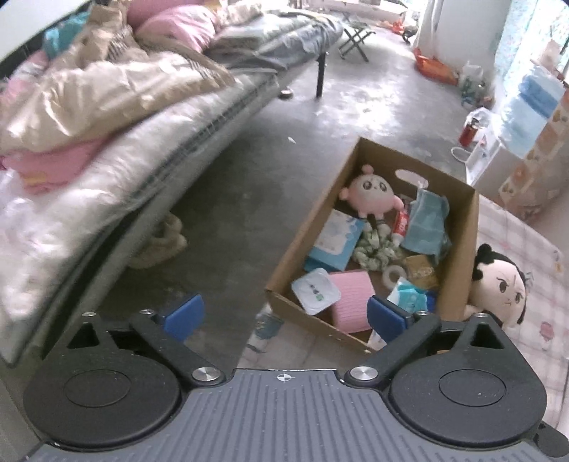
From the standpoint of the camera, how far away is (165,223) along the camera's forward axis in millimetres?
849

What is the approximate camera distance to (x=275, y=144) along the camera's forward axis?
120.4 cm

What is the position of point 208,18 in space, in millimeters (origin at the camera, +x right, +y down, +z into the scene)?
(-280, -786, 698)

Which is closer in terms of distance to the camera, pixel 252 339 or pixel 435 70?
pixel 252 339

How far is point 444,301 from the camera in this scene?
38.8cm

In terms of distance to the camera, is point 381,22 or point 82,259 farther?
point 381,22

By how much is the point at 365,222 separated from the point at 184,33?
77.3 cm

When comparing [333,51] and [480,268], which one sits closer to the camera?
[480,268]

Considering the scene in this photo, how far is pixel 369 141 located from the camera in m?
0.49

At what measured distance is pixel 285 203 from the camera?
103.8 centimetres

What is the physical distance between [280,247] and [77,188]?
681 mm

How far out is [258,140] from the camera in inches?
47.92

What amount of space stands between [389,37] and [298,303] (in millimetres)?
3080

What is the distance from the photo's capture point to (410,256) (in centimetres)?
47.9

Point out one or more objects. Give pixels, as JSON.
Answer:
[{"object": "pink checked cloth", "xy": [533, 341]}]

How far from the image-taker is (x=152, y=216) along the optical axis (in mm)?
660

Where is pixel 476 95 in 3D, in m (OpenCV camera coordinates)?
(1.517, -1.122, 1.506)

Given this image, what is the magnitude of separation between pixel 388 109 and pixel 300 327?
4.730 ft
